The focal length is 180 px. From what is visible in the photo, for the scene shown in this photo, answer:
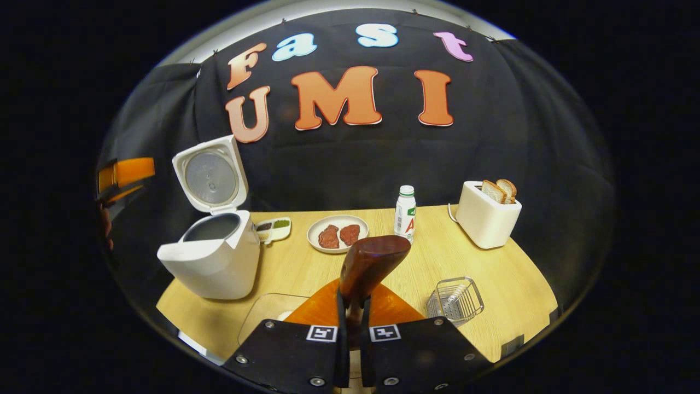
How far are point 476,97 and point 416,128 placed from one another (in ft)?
1.246

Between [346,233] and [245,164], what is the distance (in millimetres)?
610

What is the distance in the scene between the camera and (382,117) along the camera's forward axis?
1.996ft

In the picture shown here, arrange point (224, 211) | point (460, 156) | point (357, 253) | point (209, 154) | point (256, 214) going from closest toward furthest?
1. point (357, 253)
2. point (209, 154)
3. point (224, 211)
4. point (460, 156)
5. point (256, 214)

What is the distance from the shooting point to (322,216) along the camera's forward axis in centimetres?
71.5

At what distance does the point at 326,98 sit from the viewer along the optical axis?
581 mm

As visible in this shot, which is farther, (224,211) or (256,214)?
(256,214)

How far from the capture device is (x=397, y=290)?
1.085ft

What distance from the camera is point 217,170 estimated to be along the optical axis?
1.272 ft

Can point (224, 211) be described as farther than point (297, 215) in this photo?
No

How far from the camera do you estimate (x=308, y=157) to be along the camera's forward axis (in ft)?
2.329

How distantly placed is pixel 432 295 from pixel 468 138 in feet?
2.368

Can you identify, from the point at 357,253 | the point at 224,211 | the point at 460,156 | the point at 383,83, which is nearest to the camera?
the point at 357,253

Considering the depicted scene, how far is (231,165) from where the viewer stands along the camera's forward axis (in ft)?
1.267

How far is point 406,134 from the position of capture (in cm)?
63.2

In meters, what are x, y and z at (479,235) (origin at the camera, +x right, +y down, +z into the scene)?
(0.362, 0.110, 0.390)

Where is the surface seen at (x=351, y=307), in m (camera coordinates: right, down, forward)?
(0.000, 0.080, 0.098)

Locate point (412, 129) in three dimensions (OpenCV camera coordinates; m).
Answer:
(0.244, -0.324, 0.620)

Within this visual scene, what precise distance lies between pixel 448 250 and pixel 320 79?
0.827 meters

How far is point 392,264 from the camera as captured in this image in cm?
7.7

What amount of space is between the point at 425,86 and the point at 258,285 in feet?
3.156

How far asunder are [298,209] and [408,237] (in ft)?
1.860

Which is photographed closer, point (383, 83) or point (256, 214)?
point (383, 83)
